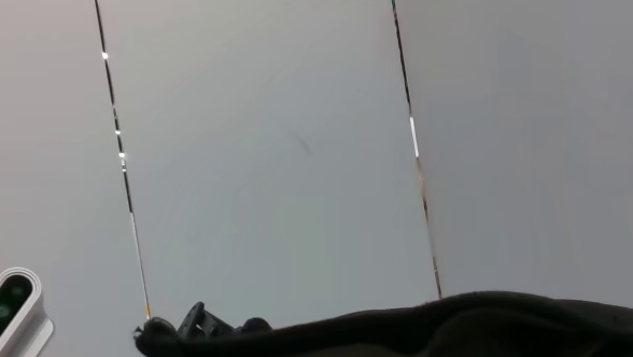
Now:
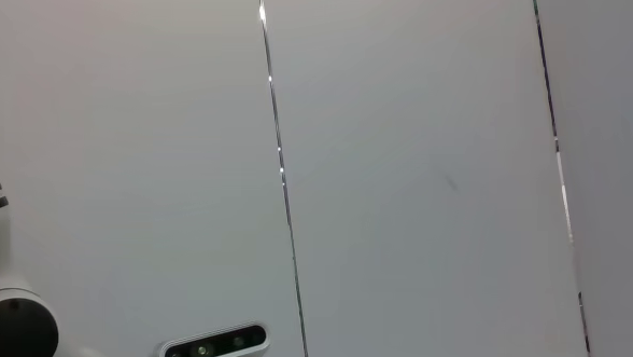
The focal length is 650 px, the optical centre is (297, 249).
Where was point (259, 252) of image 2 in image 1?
[94, 221]
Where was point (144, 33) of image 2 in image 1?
out of view
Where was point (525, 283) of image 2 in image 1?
[382, 247]
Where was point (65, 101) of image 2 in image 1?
out of view
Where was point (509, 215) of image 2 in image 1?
[365, 178]
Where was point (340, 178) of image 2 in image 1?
[185, 138]
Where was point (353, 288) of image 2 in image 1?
[203, 258]
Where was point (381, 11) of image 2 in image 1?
out of view
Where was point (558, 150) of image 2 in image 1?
[411, 111]
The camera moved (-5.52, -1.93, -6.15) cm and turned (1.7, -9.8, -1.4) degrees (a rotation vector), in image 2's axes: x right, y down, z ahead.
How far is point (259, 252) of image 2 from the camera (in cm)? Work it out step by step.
Same point in image 1: (94, 221)
Lens distortion: small
Corrected for the turn = (94, 221) rotated by (-1.7, 9.8, 1.4) degrees = (212, 238)
Disparity in x = 212 − 259 = -47 px
Pixels from centre = 212 − 297 = -85 px
Depth = (focal length × move right − pixels from centre × move ahead) ÷ disparity = (650 × (-5.52) − (-85) × (-6.15)) ÷ (-47) = (-3588 − 522.75) ÷ (-47) = -4110.75 ÷ (-47) = 87.5 cm
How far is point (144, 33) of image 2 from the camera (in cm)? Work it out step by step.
Same point in image 1: out of view, so can't triangulate
Depth by eye ≈ 86.3 cm
